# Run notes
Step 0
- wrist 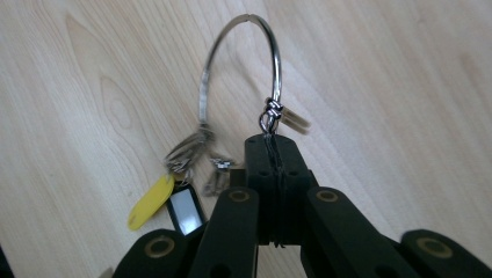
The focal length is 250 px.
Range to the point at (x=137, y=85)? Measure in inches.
Looks like 7.2in.
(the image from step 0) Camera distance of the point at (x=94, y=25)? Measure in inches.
It's 7.4in away.
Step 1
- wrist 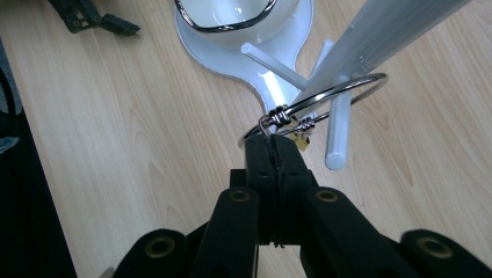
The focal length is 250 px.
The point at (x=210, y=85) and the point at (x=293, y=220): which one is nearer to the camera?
The point at (x=293, y=220), it seems.
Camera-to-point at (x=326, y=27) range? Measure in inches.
The camera is 12.2in from the point at (x=326, y=27).
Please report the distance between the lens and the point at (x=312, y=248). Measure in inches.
About 2.7in.
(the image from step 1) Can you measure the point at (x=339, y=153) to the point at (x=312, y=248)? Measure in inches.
It's about 1.2in.
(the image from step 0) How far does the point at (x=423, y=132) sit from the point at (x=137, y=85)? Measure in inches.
The distance is about 7.9in.
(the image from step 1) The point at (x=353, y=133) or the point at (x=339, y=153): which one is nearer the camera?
It looks like the point at (x=339, y=153) is nearer.
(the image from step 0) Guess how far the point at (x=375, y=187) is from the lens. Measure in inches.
Looks like 6.6in.
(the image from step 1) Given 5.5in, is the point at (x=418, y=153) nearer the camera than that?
no
